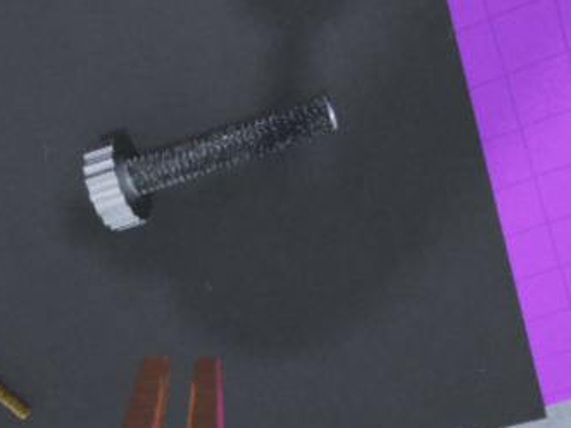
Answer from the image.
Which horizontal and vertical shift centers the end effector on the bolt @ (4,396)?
11.1 centimeters to the left; 15.5 centimeters down.
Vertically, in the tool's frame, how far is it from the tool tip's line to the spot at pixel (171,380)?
14.7 centimeters down.
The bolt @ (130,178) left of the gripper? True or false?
True.
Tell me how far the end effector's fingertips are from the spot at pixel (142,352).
18.8 centimeters.
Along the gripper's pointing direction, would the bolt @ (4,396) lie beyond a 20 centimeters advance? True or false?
False.
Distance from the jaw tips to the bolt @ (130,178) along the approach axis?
11.2 centimeters.
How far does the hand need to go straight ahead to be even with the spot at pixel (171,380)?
13.0 centimeters.
